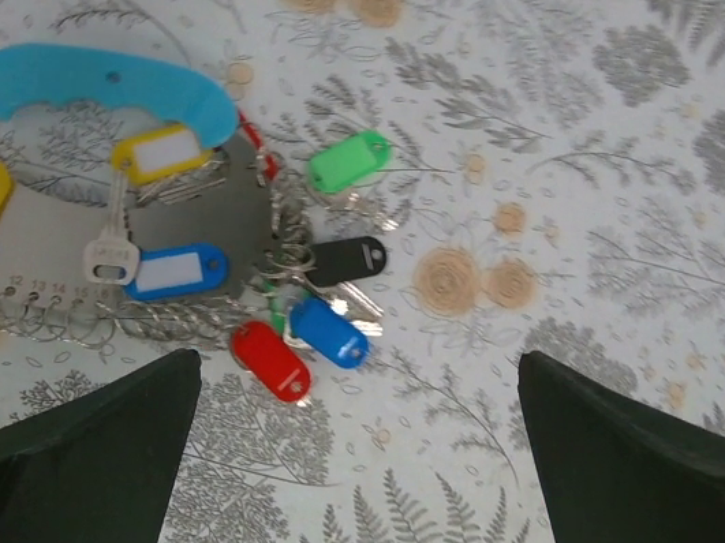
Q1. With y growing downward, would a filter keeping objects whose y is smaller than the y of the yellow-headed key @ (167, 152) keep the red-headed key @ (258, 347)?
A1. no

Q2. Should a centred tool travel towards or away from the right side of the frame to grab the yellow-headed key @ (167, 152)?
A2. away from

